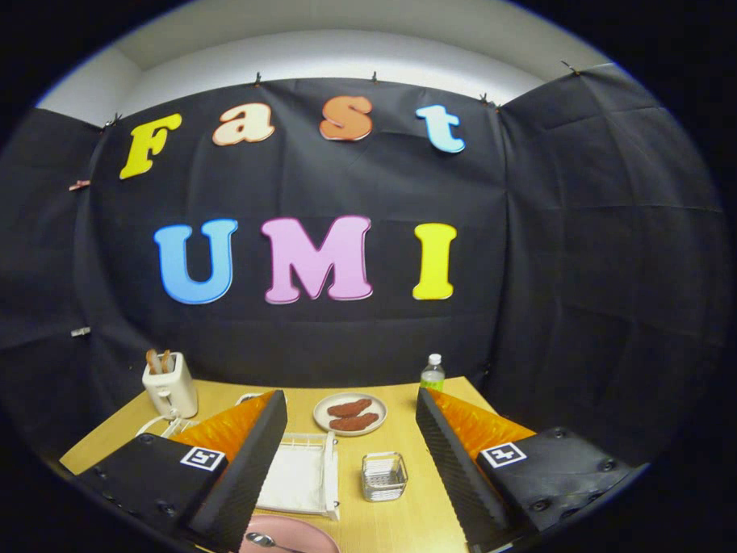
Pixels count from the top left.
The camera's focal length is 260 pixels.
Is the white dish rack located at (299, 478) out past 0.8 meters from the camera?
no
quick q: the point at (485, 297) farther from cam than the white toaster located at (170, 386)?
yes
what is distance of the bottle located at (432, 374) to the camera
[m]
Close to 0.597 meters.
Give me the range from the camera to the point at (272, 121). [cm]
Close to 74.2 centimeters.
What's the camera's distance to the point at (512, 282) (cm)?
I'd estimate 94.8 centimeters.
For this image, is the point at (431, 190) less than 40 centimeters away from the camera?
no
